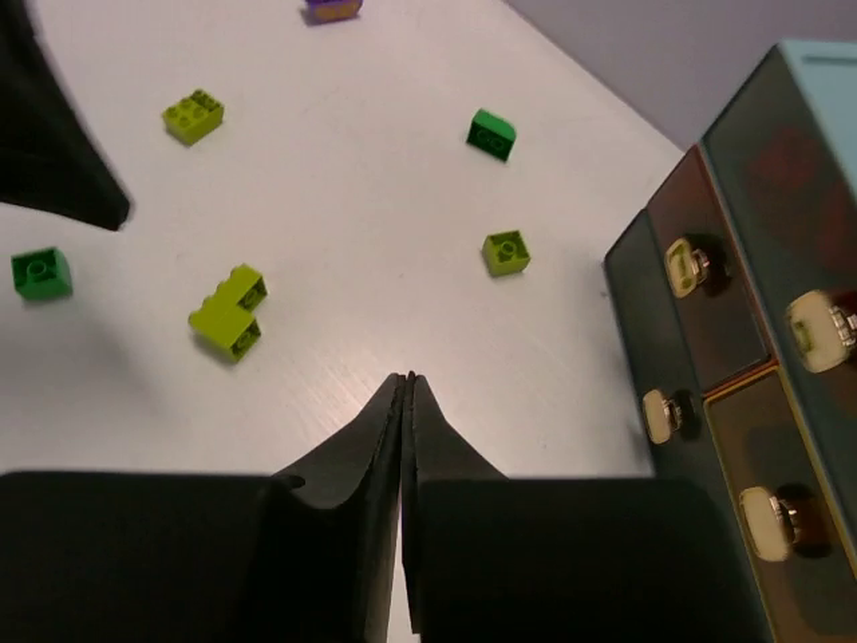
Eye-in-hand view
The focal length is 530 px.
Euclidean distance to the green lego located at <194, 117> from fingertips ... 450 mm
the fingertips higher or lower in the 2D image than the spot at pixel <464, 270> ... lower
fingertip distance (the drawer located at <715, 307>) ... 278 mm
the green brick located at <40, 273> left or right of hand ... left
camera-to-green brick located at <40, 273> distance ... 398 mm
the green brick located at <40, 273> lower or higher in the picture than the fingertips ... higher
